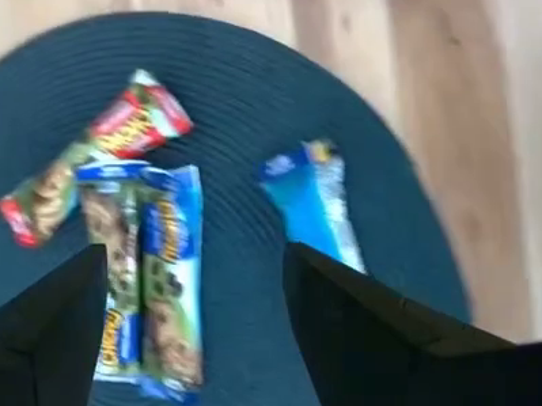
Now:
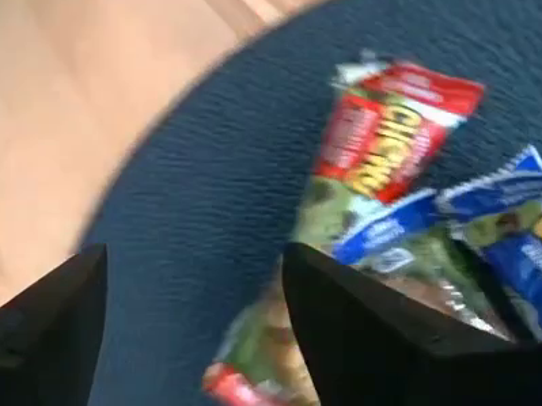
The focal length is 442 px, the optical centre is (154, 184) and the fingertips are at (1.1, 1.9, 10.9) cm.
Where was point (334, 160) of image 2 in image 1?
[100, 125]
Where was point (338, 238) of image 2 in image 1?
[82, 165]
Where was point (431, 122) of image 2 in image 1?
[156, 129]
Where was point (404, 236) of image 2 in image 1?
[121, 178]
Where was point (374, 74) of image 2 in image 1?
[151, 85]
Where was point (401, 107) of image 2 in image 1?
[148, 113]
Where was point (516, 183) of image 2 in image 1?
[168, 180]
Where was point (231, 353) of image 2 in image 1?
[17, 194]
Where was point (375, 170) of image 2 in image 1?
[114, 141]
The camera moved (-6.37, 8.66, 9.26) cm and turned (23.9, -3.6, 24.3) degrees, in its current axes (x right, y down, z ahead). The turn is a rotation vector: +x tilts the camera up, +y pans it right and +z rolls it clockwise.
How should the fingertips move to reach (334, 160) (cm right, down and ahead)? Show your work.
Match in image 1: (100, 125)
Lens distortion: small
With the camera's turn undone = (100, 125) rotated by (-23.9, 3.6, -24.3) degrees = (146, 330)
Disparity in x = 146 - 334 = -188 px
Pixels from centre = 146 - 154 = -8 px
Depth = (focal length · move right - pixels from centre · move ahead) / disparity = (442 · (-6.37) - (-8) · 9.26) / (-188) = (-2815.54 - (-74.08)) / (-188) = -2741.46 / (-188) = 14.6 cm
Right of the camera = (x - centre x) · depth / focal length = (334 - 154) · 14.6 / 442 = 5.9 cm
Down from the camera = (y - centre y) · depth / focal length = (160 - 184) · 14.6 / 442 = -0.8 cm
From the fingertips = (right, down, depth) - fingertips = (5.9, -0.8, 14.6) - (1.1, 1.9, 10.9) = (4.8, -2.7, 3.7) cm
Between the fingers? no
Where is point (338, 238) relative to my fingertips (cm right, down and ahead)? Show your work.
Match in image 1: (82, 165)
Lens distortion: small
With the camera's turn undone = (82, 165) rotated by (-23.9, 3.6, -24.3) degrees = (144, 380)
Disparity in x = 144 - 338 = -194 px
Pixels from centre = 144 - 154 = -10 px
Depth = (focal length · move right - pixels from centre · move ahead) / disparity = (442 · (-6.37) - (-10) · 9.26) / (-194) = (-2815.54 - (-92.6)) / (-194) = -2722.94 / (-194) = 14.0 cm
Right of the camera = (x - centre x) · depth / focal length = (338 - 154) · 14.0 / 442 = 5.8 cm
Down from the camera = (y - centre y) · depth / focal length = (238 - 184) · 14.0 / 442 = 1.7 cm
From the fingertips = (right, down, depth) - fingertips = (5.8, 1.7, 14.0) - (1.1, 1.9, 10.9) = (4.7, -0.2, 3.1) cm
Between the fingers? no
